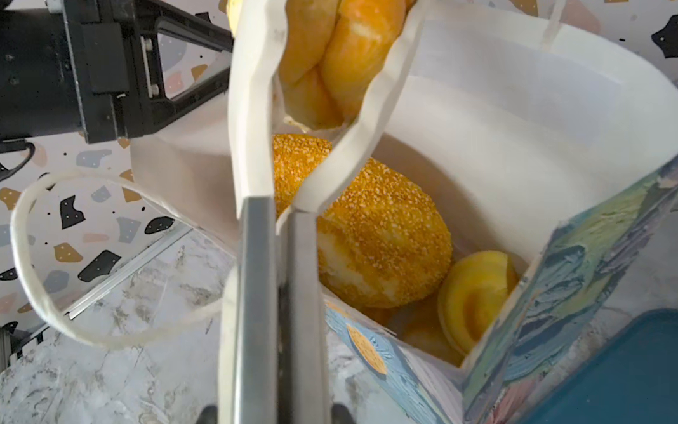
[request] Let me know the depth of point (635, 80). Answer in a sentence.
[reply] The estimated depth of point (635, 80) from the camera is 6.9 inches.
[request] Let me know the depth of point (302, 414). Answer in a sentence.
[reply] The estimated depth of point (302, 414) from the camera is 3.1 inches.
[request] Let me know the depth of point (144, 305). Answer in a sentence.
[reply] The estimated depth of point (144, 305) from the camera is 19.0 inches.
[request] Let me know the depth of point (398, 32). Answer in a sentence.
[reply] The estimated depth of point (398, 32) from the camera is 5.2 inches.
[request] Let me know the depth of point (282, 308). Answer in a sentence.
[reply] The estimated depth of point (282, 308) from the camera is 3.6 inches.
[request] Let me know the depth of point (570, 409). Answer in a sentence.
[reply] The estimated depth of point (570, 409) from the camera is 13.9 inches.
